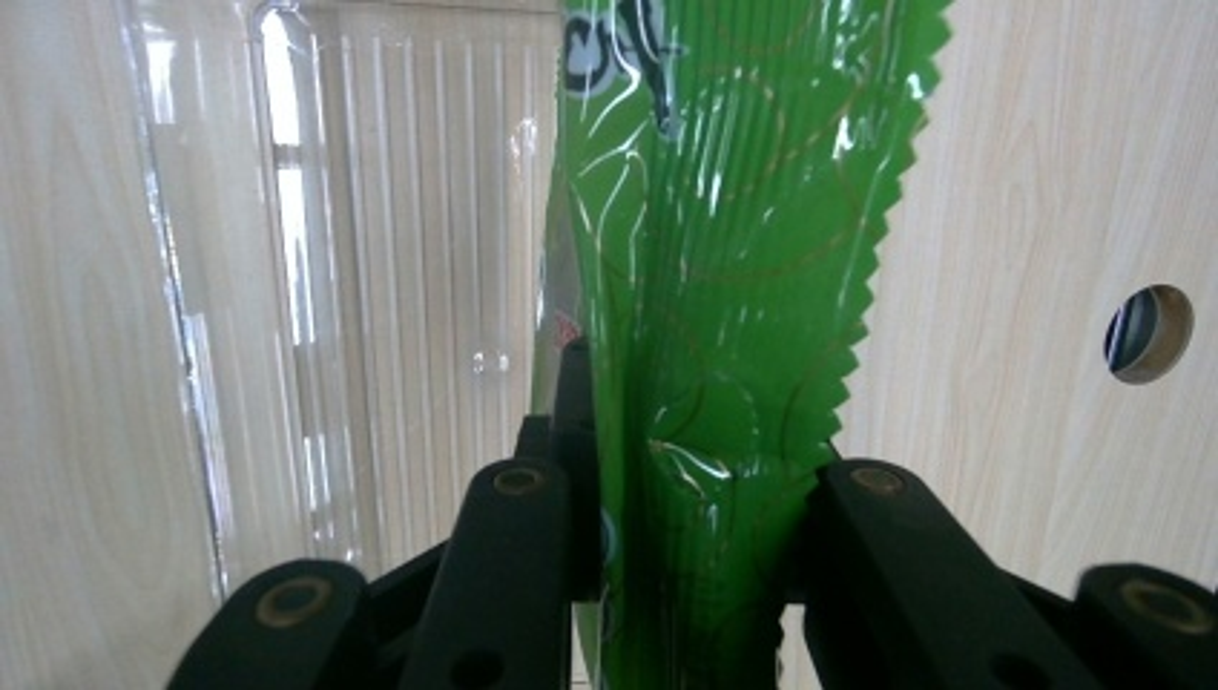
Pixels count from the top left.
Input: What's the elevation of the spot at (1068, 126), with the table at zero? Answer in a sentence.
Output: It's 0.000 meters up.
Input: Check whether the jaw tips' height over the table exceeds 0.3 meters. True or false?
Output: false
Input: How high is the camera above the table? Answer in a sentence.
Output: The camera is at 0.243 meters.
